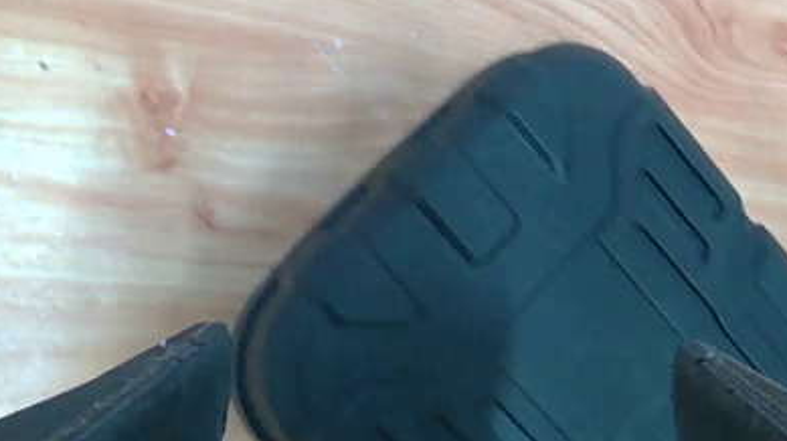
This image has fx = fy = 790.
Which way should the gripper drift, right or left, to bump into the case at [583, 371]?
right
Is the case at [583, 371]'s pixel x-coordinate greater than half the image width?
yes
